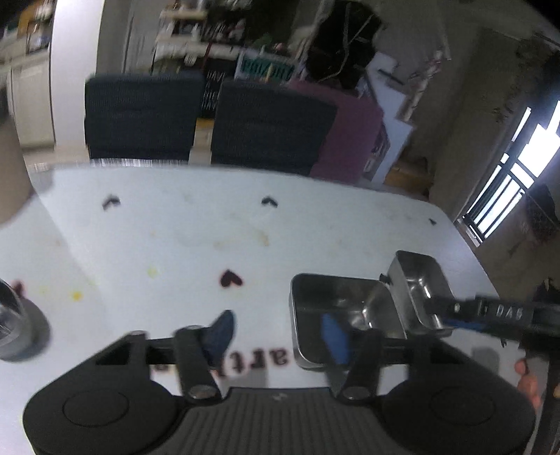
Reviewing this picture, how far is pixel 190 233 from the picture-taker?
34.4cm

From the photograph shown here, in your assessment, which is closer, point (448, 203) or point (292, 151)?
point (292, 151)

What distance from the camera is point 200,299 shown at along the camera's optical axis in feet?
0.938

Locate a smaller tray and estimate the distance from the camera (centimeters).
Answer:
(417, 284), 40.3 centimeters

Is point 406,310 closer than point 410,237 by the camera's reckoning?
Yes

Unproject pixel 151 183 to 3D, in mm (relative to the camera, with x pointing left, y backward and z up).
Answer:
(215, -388, 118)

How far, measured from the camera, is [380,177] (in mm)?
2400

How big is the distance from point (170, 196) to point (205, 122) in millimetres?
1674

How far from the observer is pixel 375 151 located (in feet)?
7.027

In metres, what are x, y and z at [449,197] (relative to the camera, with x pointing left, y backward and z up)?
(-1.830, -2.335, 0.621)

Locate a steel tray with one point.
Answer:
[336,312]

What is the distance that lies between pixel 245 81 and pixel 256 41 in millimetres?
1376

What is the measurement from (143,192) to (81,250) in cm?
14.4

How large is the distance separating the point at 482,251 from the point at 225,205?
7.682 feet

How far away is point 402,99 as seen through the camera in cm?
174.2

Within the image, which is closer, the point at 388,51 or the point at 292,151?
the point at 292,151

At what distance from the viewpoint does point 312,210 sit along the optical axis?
45.6cm

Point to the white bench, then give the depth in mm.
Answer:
(175, 237), 333 mm

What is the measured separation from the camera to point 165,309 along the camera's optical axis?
0.264 m

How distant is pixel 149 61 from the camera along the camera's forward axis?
1.532m
